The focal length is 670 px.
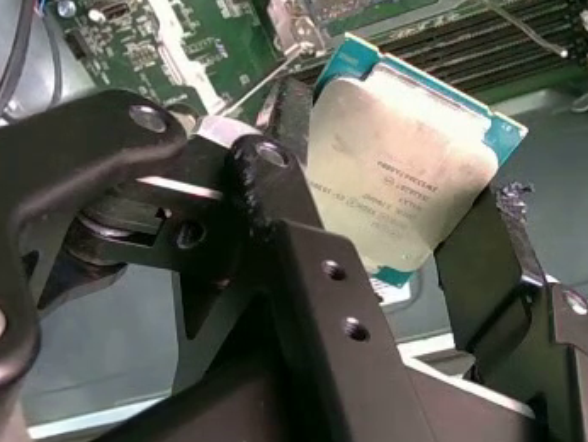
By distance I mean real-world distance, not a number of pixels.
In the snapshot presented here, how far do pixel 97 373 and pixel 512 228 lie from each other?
0.195 m

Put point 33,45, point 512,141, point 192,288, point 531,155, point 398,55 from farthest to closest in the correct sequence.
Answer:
point 33,45, point 398,55, point 531,155, point 512,141, point 192,288

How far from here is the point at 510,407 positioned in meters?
0.090

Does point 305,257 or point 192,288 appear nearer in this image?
point 305,257

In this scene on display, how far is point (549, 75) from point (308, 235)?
0.845 ft

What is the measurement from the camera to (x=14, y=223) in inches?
3.09

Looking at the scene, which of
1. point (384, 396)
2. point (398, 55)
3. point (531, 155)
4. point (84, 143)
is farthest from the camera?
point (398, 55)

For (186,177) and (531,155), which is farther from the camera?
(531,155)

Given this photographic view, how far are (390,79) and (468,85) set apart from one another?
199 mm

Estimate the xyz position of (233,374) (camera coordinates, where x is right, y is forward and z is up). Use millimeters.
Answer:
(-7, 77, -17)

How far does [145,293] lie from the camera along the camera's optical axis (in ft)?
1.035

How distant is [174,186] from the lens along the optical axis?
0.358 ft

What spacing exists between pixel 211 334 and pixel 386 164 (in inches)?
2.17

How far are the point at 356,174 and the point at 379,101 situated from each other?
16 mm

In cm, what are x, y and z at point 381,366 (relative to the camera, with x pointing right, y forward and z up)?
(1.0, 7.7, -1.7)

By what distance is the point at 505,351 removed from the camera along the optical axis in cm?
11.3

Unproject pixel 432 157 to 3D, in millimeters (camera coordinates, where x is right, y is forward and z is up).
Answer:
(29, 137, 13)

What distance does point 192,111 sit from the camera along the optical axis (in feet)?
1.115

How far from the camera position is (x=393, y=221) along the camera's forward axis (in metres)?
0.145

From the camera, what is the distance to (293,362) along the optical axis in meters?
0.078

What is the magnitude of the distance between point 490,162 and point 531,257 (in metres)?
0.023

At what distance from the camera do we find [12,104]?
0.357 m

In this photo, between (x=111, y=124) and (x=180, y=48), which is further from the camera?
(x=180, y=48)
